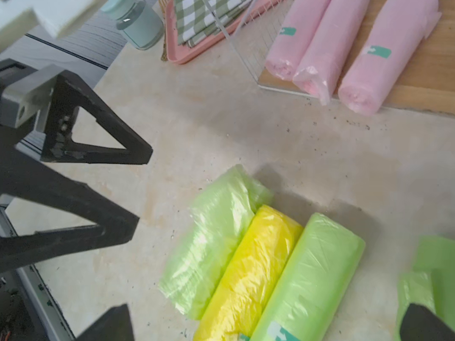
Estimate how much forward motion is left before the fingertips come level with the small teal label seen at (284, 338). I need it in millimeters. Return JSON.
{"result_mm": 68}
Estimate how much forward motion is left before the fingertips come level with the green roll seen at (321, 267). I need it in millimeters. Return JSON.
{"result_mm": 99}
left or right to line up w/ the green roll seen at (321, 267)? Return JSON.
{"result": "right"}
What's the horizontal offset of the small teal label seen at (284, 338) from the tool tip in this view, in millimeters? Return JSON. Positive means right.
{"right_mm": 10}
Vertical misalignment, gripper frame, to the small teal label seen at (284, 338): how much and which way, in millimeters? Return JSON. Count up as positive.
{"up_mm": -122}
